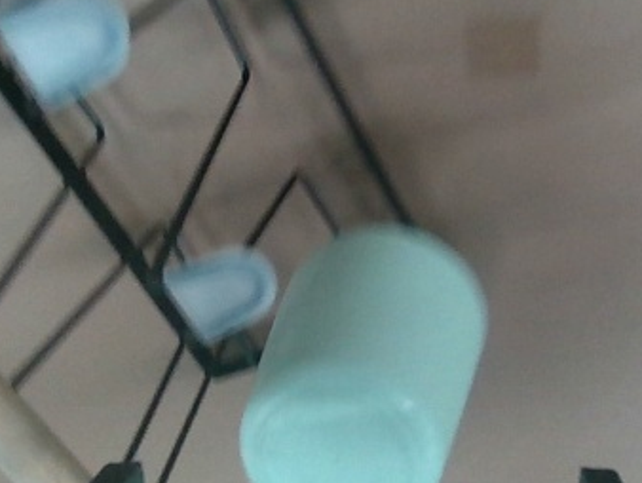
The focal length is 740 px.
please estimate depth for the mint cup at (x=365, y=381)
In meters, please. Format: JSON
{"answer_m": 0.211}
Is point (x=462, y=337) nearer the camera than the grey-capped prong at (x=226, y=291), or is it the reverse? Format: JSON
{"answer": "grey-capped prong at (x=226, y=291)"}
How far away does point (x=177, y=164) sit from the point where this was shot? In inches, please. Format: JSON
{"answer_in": 13.4}
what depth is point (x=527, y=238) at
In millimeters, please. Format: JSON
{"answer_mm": 330}
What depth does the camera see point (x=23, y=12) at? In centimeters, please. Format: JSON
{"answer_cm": 15.8}
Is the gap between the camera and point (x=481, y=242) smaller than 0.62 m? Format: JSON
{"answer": true}
